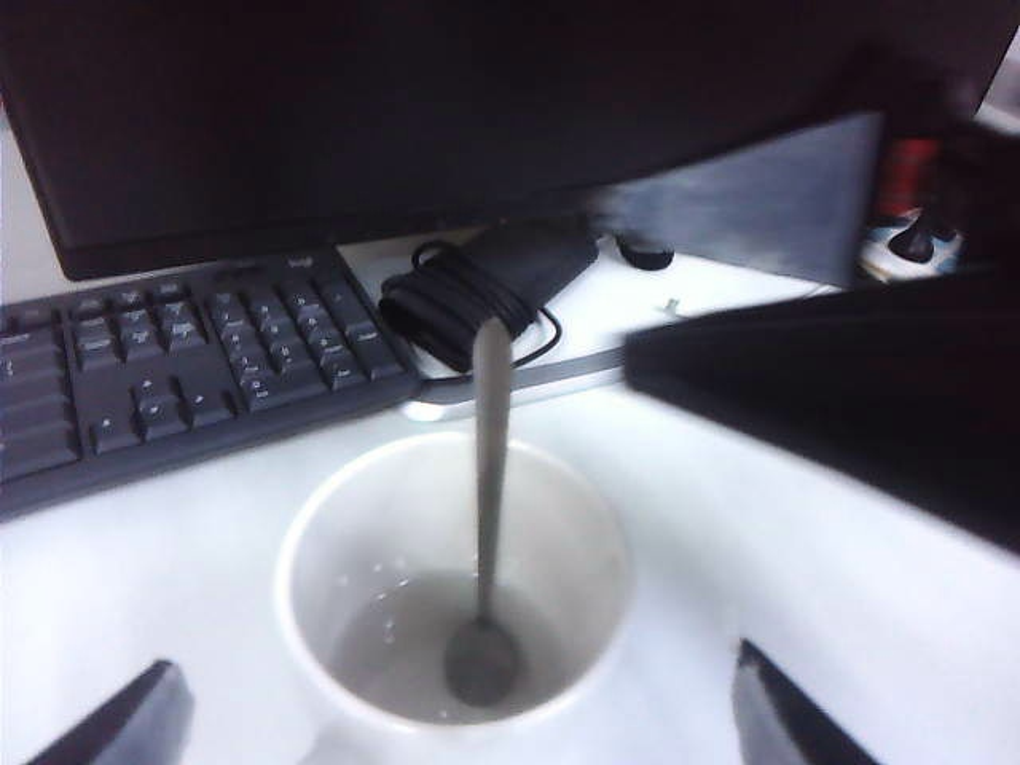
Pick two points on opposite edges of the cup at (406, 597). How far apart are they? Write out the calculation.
True size ≈ 8.1 cm
Edges: (283, 631), (624, 539)
Apparent size = sqrt((624 - 283)^2 + (631 - 539)^2) = 353 px
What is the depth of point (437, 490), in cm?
20.8
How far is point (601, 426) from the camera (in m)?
0.390
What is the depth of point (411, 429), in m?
0.371
